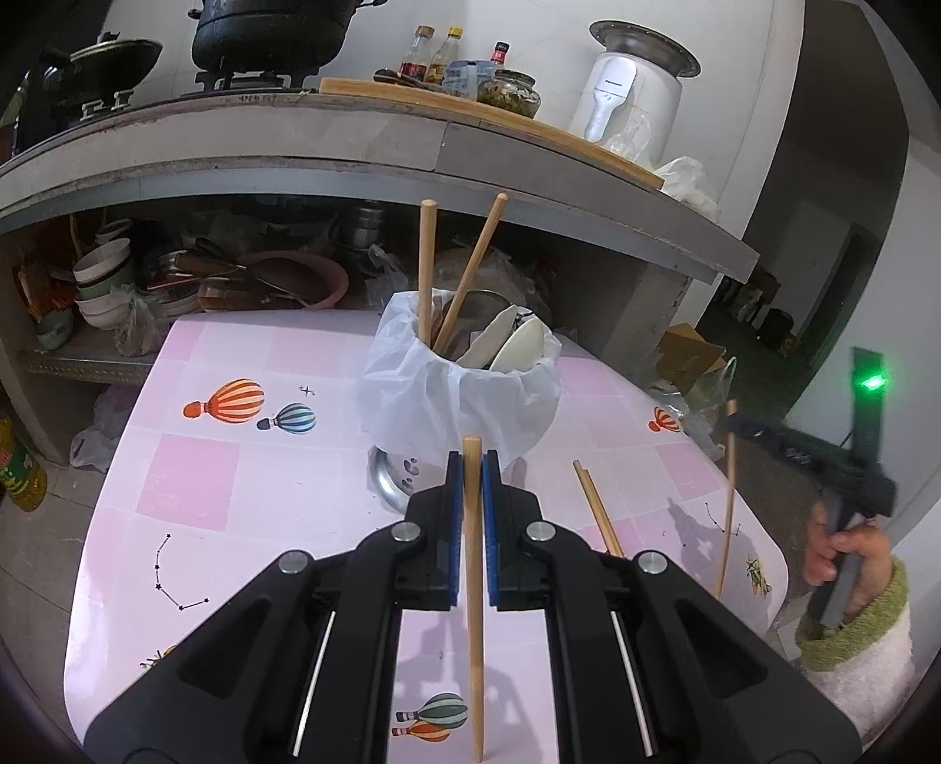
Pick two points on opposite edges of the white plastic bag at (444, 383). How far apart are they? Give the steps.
Physical size ≈ 12.5 cm
Edge pixels: (365, 362), (554, 414)
Apparent size = sqrt((554 - 365)^2 + (414 - 362)^2) = 196 px
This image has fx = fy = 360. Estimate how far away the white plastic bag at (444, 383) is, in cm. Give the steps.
Depth = focal length * physical size / apparent size = 360 * 12.5 / 196 = 23.0 cm
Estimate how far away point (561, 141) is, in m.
0.340
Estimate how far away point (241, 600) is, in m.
0.051
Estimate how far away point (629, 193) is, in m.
0.381
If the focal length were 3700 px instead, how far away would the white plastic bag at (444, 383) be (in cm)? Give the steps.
Depth = focal length * physical size / apparent size = 3700 * 12.5 / 196 = 236.0 cm
